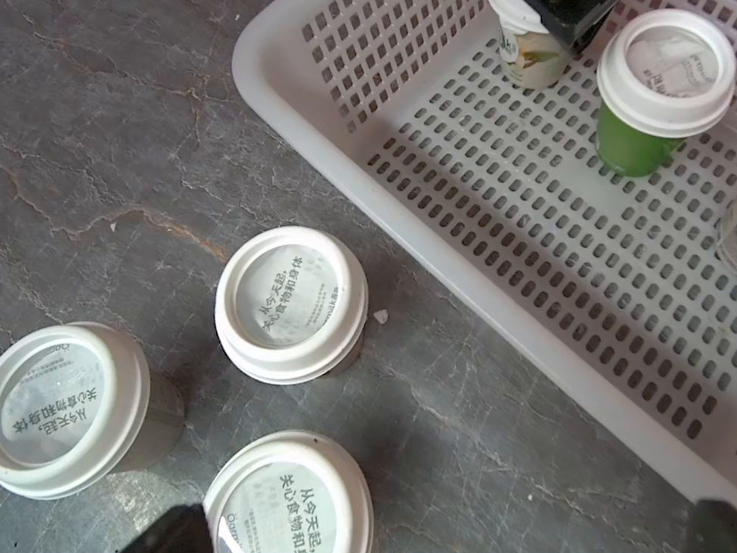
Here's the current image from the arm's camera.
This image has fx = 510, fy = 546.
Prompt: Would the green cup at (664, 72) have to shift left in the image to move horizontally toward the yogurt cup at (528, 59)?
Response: yes

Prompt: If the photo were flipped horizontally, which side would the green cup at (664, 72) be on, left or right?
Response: left

